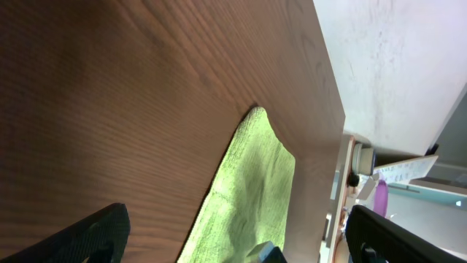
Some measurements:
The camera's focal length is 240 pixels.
which direction should the robot hand go, and how much, to face the cloth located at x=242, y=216 straight on
Report lengths in cm. Use signs: + is right and down.
[+1.2, +21.7]
